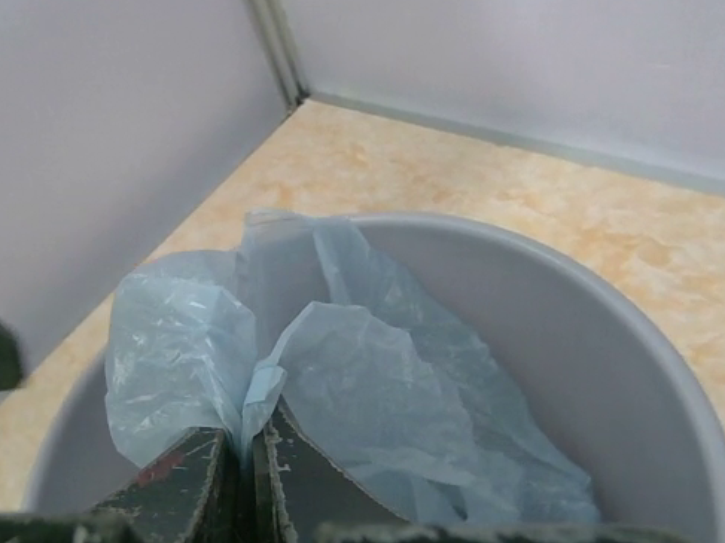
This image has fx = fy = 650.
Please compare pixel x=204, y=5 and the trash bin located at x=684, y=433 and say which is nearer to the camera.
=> the trash bin located at x=684, y=433
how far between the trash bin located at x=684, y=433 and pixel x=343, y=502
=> 168 millimeters
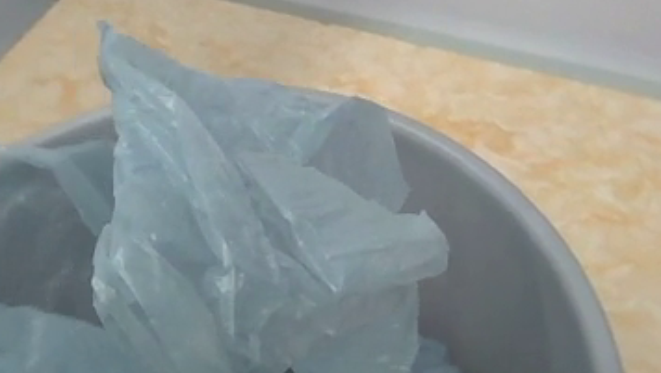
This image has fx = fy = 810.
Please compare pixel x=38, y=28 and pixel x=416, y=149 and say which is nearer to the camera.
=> pixel x=416, y=149
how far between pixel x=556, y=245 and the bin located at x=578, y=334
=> 28 millimeters
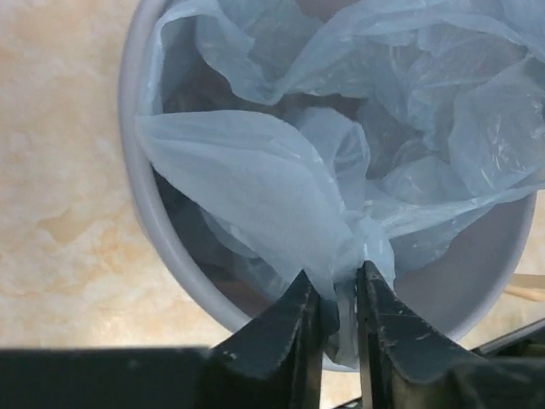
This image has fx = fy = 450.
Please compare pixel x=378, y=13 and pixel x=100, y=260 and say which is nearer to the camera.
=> pixel x=378, y=13
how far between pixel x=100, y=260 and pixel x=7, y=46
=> 198 millimeters
